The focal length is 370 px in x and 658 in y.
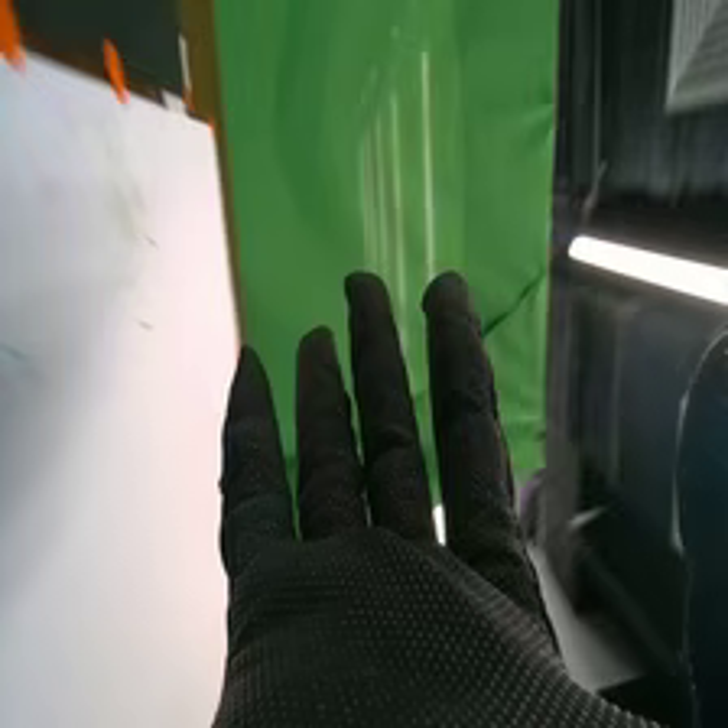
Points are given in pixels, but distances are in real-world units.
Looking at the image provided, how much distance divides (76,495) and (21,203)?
0.078 meters

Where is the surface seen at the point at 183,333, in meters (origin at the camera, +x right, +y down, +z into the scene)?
(-0.149, -0.013, 0.297)

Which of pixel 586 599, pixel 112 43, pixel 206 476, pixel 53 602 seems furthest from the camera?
pixel 586 599

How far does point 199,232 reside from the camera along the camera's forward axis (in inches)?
13.48

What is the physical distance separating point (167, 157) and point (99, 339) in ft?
0.398

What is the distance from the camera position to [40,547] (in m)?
0.156

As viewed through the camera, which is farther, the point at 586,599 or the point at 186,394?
the point at 586,599

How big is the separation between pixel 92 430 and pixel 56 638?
0.057m

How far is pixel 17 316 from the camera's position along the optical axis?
15.2 centimetres

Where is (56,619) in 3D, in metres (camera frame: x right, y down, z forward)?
(-0.138, 0.064, 0.161)

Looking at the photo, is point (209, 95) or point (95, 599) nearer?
point (95, 599)

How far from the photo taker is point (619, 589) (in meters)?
2.370

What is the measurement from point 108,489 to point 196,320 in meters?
0.138

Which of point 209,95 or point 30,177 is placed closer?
point 30,177

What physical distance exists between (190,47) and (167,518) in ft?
0.817

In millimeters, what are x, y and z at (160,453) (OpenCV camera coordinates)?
(-144, 36, 254)

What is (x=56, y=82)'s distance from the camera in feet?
0.588

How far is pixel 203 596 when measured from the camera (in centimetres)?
30.5

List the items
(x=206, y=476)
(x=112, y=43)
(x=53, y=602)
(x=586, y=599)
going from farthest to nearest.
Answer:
(x=586, y=599), (x=206, y=476), (x=112, y=43), (x=53, y=602)

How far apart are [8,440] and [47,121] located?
86 millimetres

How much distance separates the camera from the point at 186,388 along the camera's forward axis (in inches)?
11.73

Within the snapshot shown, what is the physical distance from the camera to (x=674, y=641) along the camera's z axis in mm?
2092

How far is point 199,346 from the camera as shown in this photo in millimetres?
328
